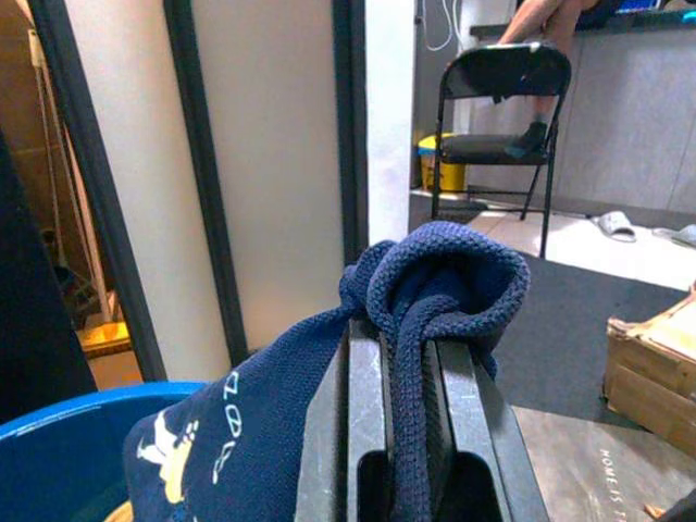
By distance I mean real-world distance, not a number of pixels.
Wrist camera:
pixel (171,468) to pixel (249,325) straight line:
839 mm.
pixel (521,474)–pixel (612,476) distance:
883 mm.
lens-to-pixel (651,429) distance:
826 mm.
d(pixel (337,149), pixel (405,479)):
896 mm.
